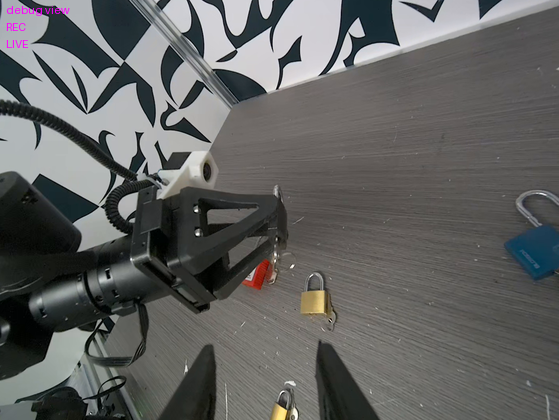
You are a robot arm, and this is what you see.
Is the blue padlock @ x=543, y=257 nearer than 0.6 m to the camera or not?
yes
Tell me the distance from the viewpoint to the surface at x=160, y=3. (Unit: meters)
0.689 m
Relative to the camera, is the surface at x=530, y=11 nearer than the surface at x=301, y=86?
yes
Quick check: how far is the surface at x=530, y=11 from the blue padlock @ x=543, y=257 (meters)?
0.356 m
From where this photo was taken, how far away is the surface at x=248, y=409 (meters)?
0.344 m
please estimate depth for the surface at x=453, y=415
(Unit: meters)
0.237 m
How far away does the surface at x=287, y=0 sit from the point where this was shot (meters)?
0.544 m
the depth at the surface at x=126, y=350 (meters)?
0.561 m
